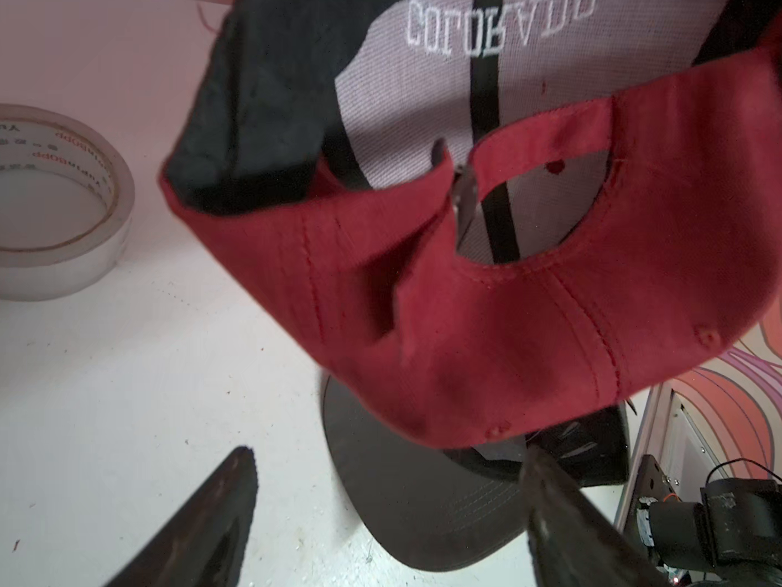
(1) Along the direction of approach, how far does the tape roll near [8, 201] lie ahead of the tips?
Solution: The tape roll near [8, 201] is 15.8 cm ahead.
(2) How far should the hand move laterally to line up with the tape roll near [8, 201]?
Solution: 23.3 cm to the left or so.
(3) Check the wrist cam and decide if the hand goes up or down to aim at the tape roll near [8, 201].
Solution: Up.
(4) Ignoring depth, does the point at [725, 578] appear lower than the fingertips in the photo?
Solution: Yes.
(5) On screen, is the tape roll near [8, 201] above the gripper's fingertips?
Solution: Yes.
